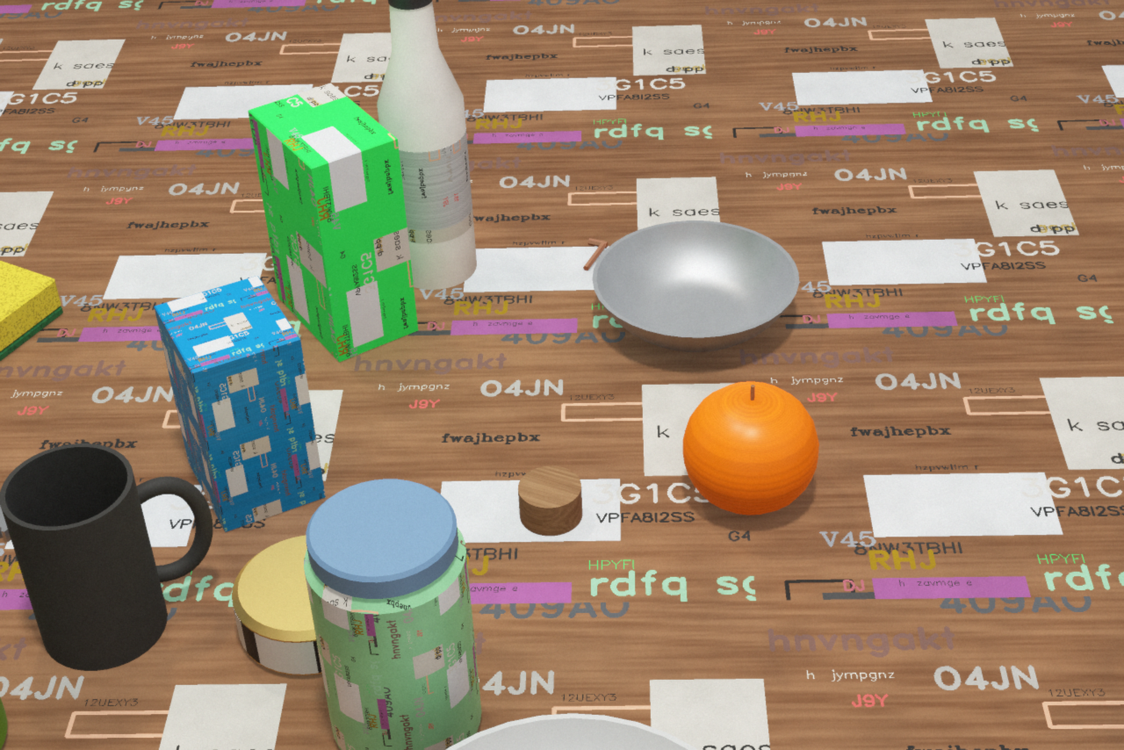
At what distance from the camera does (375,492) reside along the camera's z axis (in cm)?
88.1

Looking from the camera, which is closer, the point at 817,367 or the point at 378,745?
the point at 378,745

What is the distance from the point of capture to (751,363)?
3.904 feet

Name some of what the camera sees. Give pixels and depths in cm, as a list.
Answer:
- bowl (695,284): 125.8 cm
- mug (97,557): 94.0 cm

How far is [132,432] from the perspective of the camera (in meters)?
1.155

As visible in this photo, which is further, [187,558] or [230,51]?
[230,51]

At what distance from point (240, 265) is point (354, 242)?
178 mm

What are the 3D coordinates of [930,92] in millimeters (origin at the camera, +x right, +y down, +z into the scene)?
(310, -238, 1476)

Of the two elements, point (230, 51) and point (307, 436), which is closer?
point (307, 436)

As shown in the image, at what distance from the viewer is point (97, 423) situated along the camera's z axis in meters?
1.164

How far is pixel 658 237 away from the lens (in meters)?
1.260

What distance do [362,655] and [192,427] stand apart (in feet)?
0.851

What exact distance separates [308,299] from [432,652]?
1.343ft

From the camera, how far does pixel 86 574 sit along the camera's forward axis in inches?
37.16

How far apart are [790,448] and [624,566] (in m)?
0.120

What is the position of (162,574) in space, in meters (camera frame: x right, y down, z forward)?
(-0.229, 0.115, 1.006)

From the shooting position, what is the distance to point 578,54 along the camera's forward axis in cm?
155.3

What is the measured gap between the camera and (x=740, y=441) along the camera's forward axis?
102.2 cm
